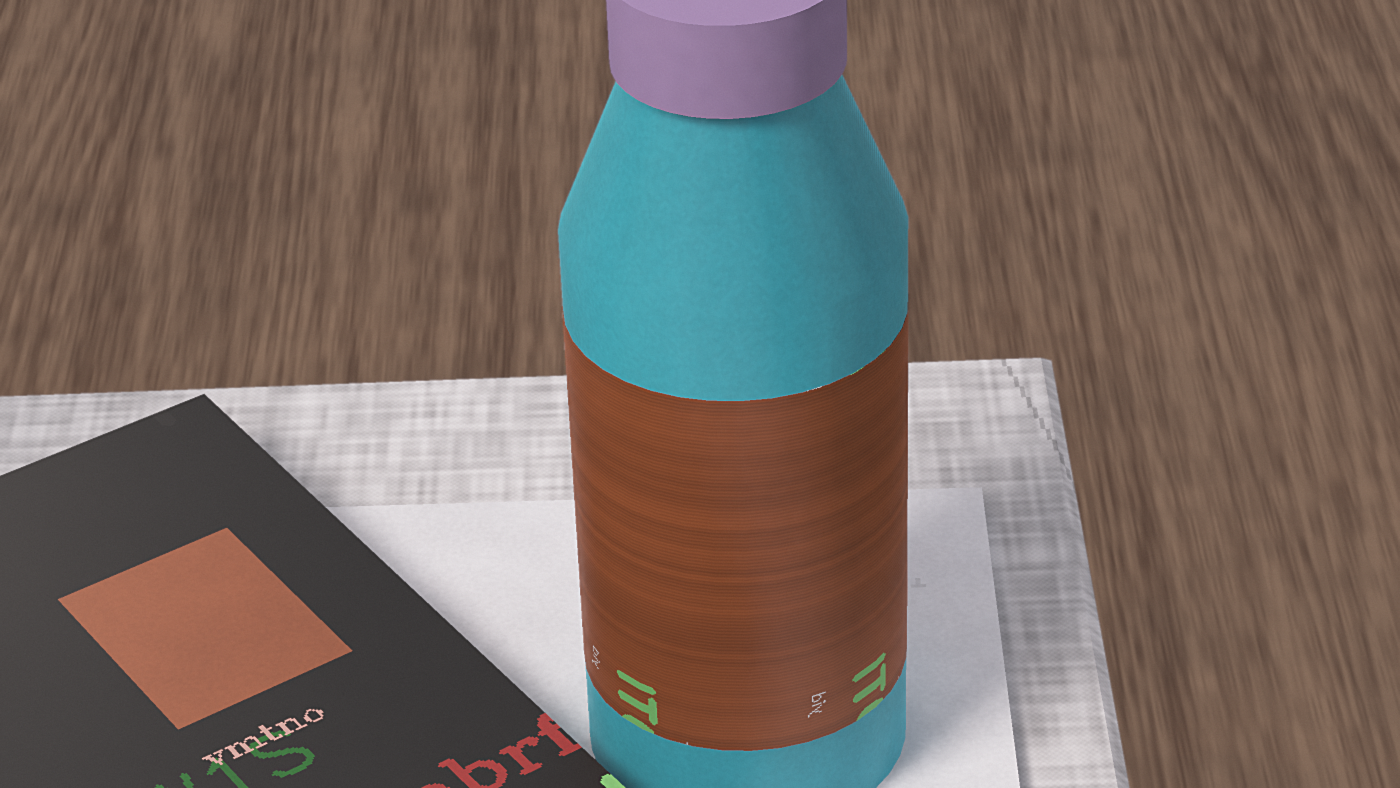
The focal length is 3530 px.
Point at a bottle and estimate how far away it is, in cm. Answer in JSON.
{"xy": [738, 405], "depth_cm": 44.8}
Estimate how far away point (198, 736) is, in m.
0.491
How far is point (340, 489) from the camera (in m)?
0.563
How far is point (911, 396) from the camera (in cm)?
57.9
